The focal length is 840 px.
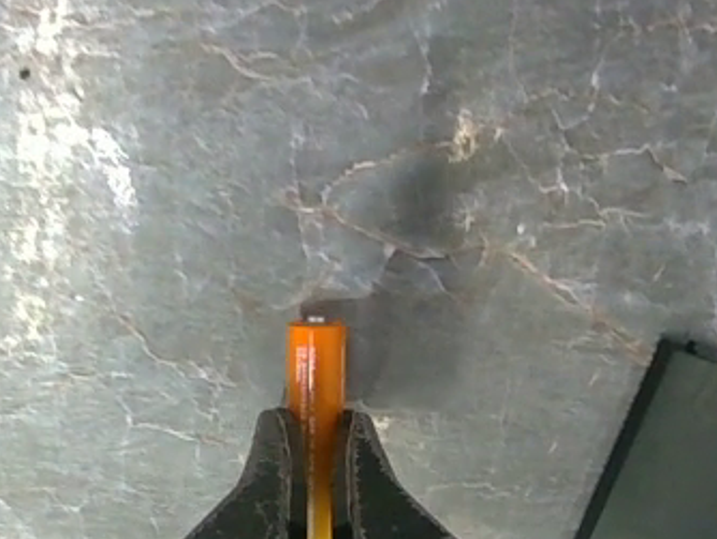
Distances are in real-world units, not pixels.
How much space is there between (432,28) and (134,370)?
0.262ft

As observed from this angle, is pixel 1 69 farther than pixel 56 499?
No

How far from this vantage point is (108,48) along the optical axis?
13.6cm

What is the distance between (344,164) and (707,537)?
101mm

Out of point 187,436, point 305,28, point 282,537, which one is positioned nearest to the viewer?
point 282,537

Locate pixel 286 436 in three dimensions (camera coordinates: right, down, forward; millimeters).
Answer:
(-11, 26, 128)

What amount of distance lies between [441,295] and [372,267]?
0.53 inches

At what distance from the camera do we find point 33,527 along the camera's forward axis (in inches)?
6.47

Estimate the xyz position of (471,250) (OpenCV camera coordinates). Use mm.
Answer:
(20, -3, 148)

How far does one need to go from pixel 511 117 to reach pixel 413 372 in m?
0.05

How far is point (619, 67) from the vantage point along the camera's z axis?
5.47 inches

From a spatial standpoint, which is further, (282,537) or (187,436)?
(187,436)

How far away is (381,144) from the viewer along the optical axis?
0.466 feet

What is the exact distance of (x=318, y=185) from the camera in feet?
0.47

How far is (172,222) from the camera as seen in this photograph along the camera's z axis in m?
0.14

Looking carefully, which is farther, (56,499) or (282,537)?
(56,499)

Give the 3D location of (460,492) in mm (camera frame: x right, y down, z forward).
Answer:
(20, 44, 163)

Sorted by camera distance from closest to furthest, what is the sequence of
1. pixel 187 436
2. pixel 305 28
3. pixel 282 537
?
1. pixel 282 537
2. pixel 305 28
3. pixel 187 436

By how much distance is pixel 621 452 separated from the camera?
0.16 m

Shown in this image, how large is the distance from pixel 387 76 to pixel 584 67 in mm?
32

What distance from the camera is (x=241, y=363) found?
0.15 metres

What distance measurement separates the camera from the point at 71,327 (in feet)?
0.49

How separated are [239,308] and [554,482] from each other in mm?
70
